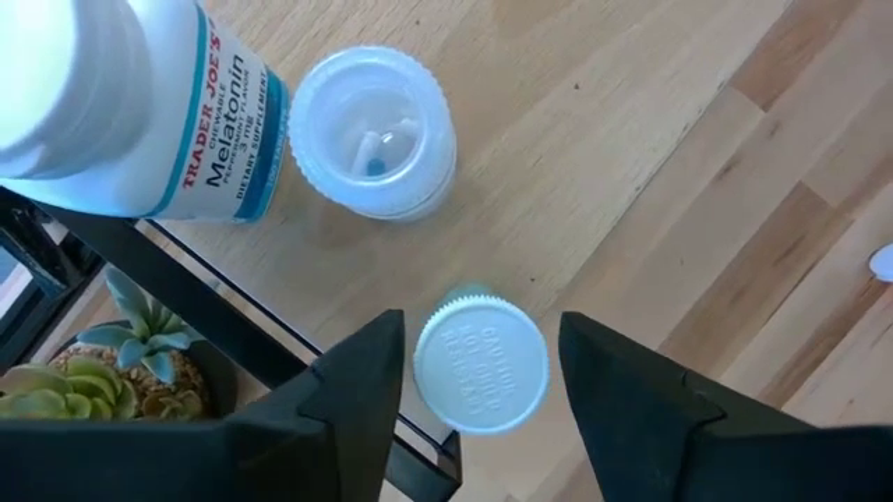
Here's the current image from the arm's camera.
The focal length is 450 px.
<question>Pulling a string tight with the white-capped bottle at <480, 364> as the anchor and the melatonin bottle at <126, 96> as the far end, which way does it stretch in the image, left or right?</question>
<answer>left</answer>
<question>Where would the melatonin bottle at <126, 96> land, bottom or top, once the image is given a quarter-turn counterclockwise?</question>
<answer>bottom</answer>
